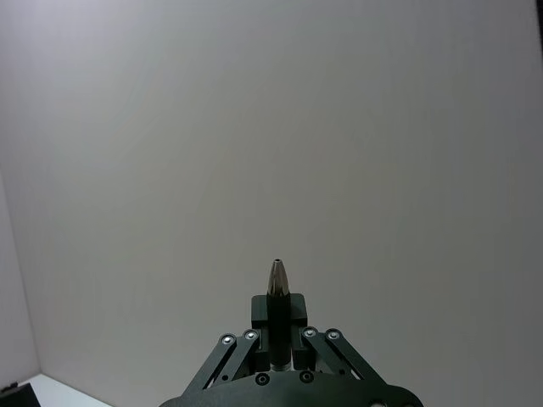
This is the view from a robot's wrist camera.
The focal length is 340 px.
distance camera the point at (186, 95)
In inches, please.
15.1in
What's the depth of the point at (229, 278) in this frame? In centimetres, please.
39.0cm
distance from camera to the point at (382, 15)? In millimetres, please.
251mm
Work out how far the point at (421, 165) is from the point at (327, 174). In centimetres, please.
7.8cm
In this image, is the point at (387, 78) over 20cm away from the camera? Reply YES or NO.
YES
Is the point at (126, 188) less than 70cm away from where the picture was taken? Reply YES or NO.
YES
